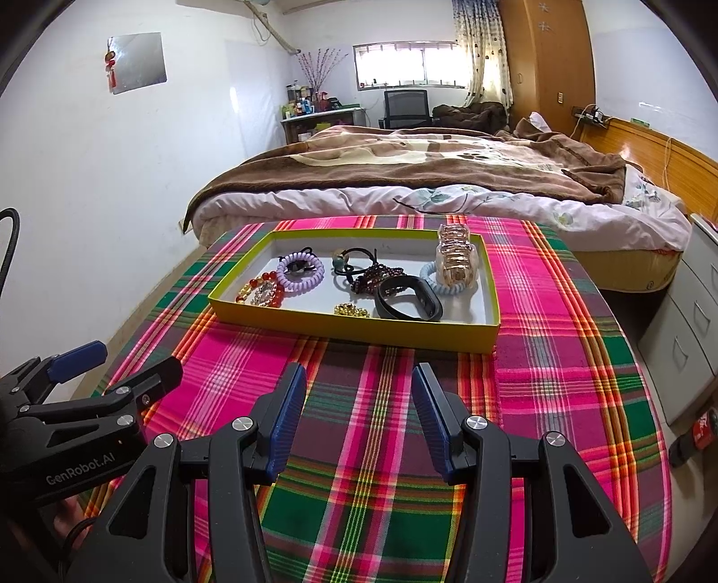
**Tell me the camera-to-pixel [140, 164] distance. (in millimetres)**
980

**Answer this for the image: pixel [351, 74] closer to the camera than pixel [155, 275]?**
no

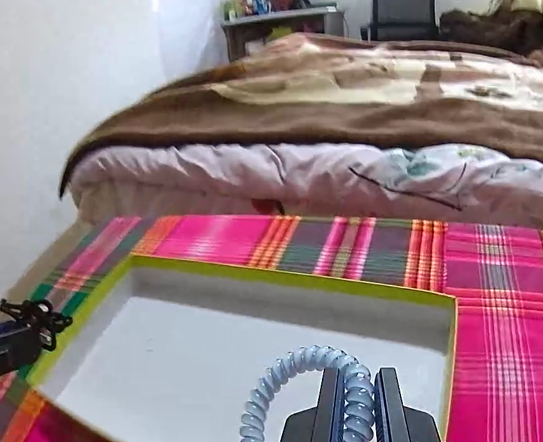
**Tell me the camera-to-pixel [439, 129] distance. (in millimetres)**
680

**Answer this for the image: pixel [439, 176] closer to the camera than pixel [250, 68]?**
yes

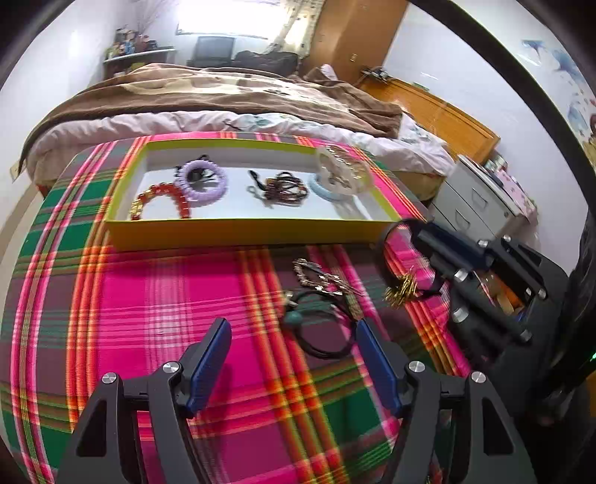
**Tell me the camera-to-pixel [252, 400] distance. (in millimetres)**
118

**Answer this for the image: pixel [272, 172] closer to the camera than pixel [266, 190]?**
no

